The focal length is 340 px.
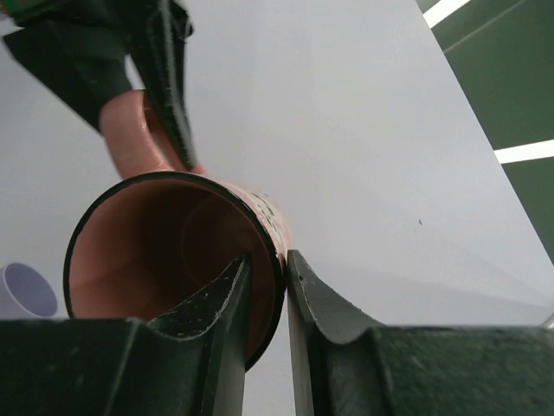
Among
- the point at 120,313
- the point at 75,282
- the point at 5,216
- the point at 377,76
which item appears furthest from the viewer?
the point at 377,76

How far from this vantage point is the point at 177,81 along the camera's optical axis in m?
0.167

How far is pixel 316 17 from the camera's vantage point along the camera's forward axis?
0.642 metres

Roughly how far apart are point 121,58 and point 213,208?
0.090 meters

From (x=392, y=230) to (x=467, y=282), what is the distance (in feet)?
0.712

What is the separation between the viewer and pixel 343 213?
0.660m

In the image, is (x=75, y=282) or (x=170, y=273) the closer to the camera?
(x=75, y=282)

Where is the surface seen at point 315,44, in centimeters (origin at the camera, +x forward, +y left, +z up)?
(64.2, -7.4, 31.6)

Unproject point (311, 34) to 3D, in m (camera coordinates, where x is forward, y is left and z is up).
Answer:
(0.640, -0.065, 0.335)

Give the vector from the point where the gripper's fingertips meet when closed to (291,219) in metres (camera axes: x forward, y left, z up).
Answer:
(0.485, -0.030, 0.004)

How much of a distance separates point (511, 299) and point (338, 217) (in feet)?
1.505

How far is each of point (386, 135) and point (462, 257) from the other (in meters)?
0.313

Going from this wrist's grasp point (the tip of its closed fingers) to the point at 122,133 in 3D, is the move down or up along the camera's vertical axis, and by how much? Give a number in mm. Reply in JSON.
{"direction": "up", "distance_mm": 54}

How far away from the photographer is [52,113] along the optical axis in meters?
0.540

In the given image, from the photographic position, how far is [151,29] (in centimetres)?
13.8

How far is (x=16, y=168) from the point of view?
0.531 metres

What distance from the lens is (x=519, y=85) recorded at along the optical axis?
37.71 inches

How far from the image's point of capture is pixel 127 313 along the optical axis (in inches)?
6.24

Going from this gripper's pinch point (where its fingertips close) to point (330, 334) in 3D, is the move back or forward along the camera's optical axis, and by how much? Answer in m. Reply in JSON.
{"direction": "back", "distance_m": 0.087}

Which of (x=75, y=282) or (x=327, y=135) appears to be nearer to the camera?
(x=75, y=282)

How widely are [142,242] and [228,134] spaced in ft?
1.509

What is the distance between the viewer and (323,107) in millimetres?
648

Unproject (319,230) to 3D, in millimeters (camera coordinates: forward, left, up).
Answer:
(648, -82, -38)

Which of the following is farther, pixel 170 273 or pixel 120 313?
pixel 170 273

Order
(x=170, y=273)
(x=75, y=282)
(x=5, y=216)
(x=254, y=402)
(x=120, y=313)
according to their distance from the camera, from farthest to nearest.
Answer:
(x=254, y=402)
(x=5, y=216)
(x=170, y=273)
(x=120, y=313)
(x=75, y=282)

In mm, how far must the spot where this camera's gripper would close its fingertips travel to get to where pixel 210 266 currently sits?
61

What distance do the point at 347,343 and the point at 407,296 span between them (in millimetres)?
717
